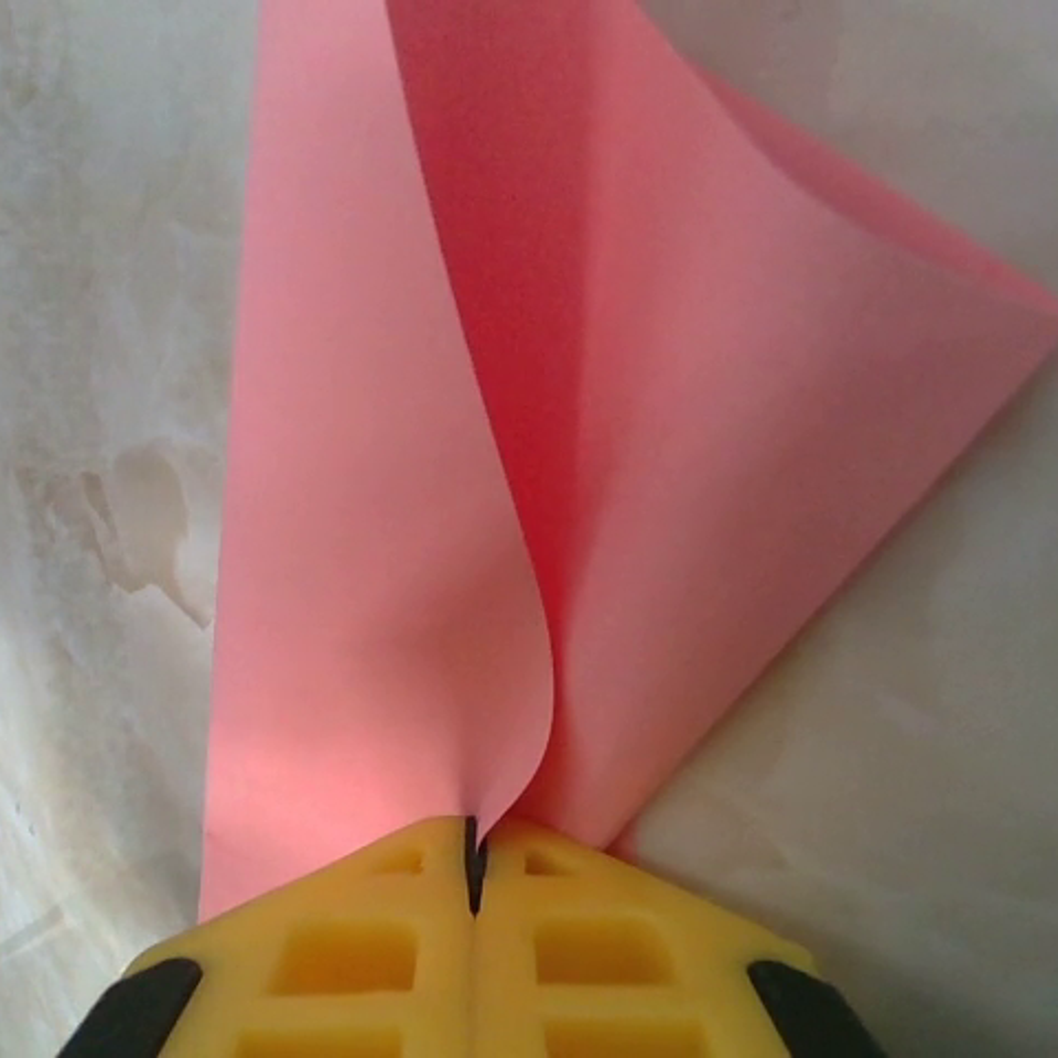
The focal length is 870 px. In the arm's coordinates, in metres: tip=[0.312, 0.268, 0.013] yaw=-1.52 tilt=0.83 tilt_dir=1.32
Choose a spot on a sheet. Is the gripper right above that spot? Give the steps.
Sheet: at (717, 441)
Where the gripper would land: (502, 853)
Gap right in the picture: about 0.025 m
Gap up in the picture: about 0.048 m
Picture right, in the arm's axes = (cos(yaw), sin(yaw)) = (cos(-1.52), sin(-1.52)) = (0.051, -0.999)
Picture up, in the arm's axes = (-sin(yaw), cos(yaw)) = (0.999, 0.051)
Move = gap right * picture right + gap up * picture up = 0.025 * (0.051, -0.999) + 0.048 * (0.999, 0.051) = (0.049, -0.023) m
Target = tip + move = (0.312, 0.268) + (0.049, -0.023) = (0.361, 0.245) m
Length of the move = sqrt(0.049^2 + (-0.023)^2) = 0.054 m
Lined up (within 0.02 m)? 0.054 >= 0.02, so no
